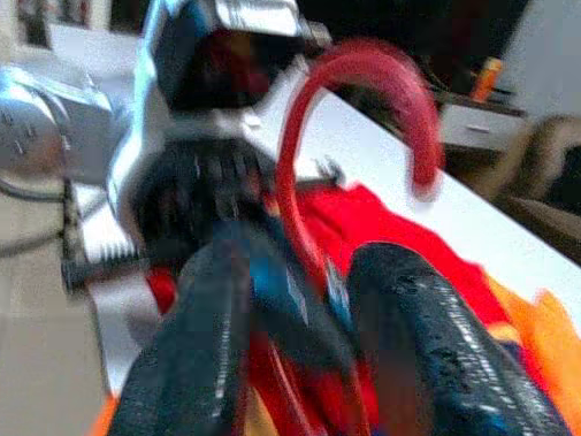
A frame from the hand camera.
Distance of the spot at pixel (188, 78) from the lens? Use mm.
154
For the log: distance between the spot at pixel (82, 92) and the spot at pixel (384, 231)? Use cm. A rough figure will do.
35
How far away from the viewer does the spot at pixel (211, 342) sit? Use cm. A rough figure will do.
6
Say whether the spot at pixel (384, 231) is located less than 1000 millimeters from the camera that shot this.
Yes.
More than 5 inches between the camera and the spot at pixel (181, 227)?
Yes.
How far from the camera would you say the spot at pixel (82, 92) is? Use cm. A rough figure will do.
23
